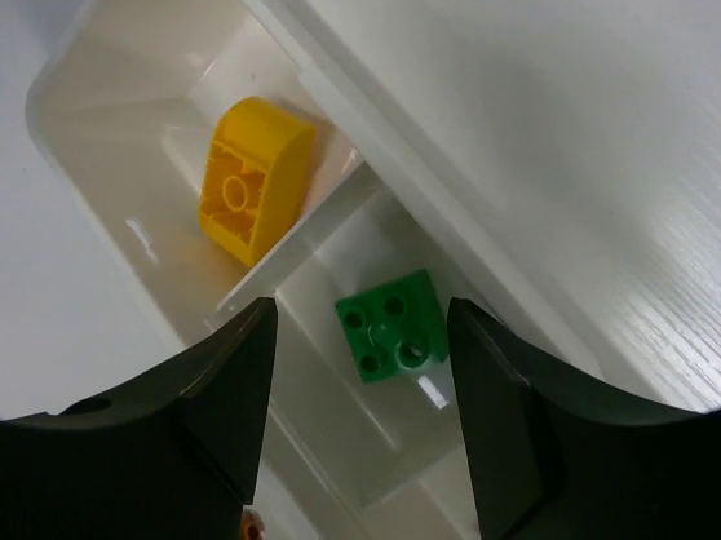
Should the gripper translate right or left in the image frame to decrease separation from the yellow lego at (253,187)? Left.
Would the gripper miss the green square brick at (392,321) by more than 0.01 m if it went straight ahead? Yes.
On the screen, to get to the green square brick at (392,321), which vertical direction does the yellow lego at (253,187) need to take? Down.
